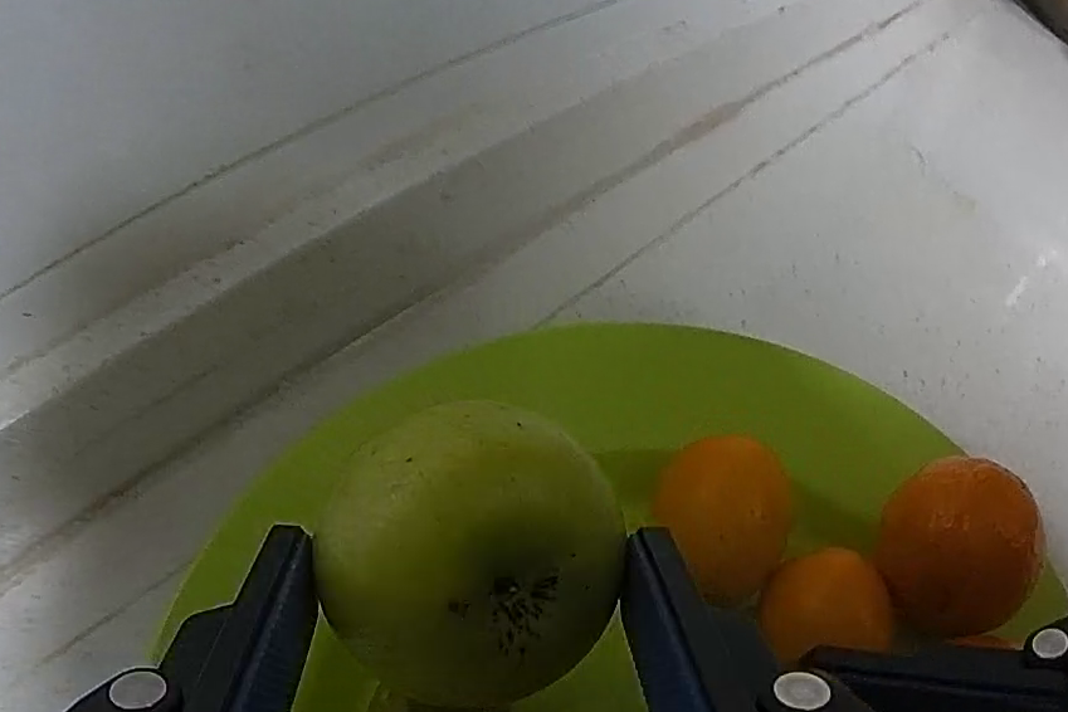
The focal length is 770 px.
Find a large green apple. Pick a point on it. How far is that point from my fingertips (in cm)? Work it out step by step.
Where the fingertips would meet: at (465, 548), depth ≈ 13.1 cm
Large green apple: at (473, 535), depth ≈ 10.2 cm
Ahead = object depth - fingertip depth = 10.2 - 13.1 = -2.9 cm
Right of the fingertips ≈ 0.1 cm
Down from the fingertips ≈ -1.0 cm
Straight-line distance = sqrt(ahead^2 + right^2 + down^2) = sqrt((-2.9)^2 + 0.1^2 + (-1.0)^2) = 3.1 cm
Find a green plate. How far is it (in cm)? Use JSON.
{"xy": [634, 393], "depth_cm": 19.0}
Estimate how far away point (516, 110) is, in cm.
21.5
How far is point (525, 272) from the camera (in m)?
0.238
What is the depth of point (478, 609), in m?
0.102
